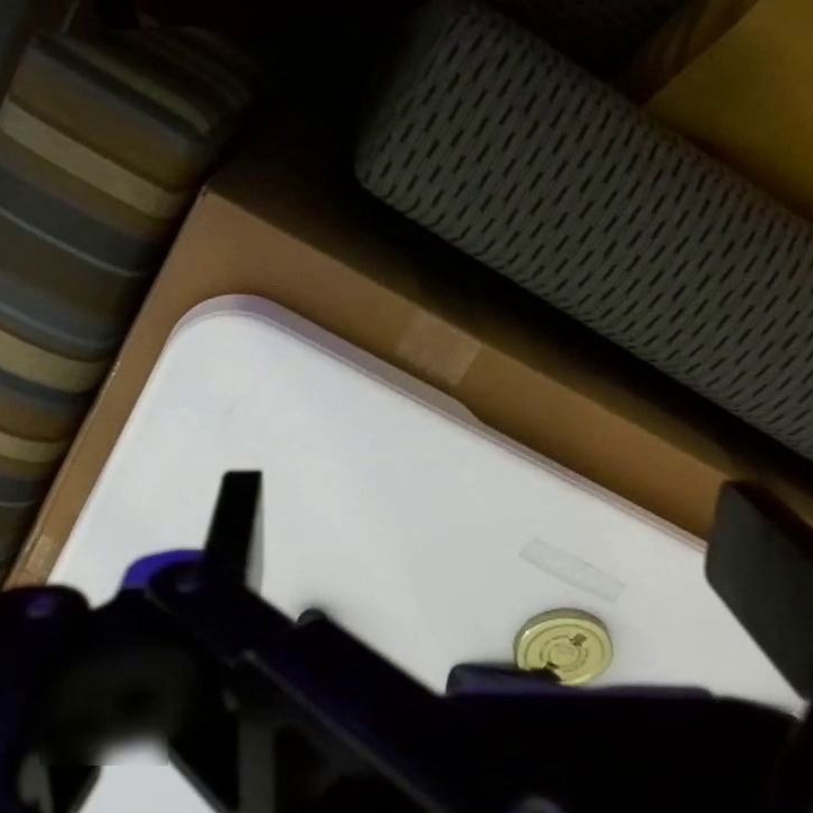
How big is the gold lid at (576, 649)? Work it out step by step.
Real size: about 6.8 cm
Edge pixels: (522, 628), (609, 662)
Size in the image = sqrt((609 - 522)^2 + (662 - 628)^2) = 93 px
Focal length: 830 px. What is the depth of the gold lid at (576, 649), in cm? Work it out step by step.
Depth = focal length * real size / size in the image = 830 * 6.8 / 93 = 60.7 cm
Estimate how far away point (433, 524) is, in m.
0.542
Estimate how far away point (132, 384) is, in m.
0.553
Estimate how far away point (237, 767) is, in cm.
10.1
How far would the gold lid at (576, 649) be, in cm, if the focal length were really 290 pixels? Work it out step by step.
Depth = focal length * real size / size in the image = 290 * 6.8 / 93 = 21.2 cm
